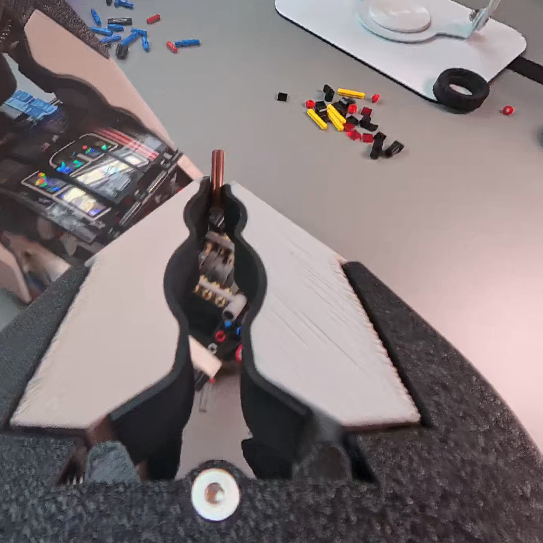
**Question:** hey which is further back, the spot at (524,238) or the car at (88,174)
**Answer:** spot at (524,238)

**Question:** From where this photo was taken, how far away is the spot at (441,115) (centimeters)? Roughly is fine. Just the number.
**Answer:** 37

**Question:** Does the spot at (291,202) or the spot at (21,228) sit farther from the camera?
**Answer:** spot at (291,202)

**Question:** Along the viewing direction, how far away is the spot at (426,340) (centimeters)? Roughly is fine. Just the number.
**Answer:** 8

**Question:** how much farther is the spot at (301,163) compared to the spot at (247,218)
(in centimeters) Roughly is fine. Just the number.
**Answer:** 21

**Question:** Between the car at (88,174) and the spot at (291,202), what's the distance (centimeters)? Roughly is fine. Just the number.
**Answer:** 15

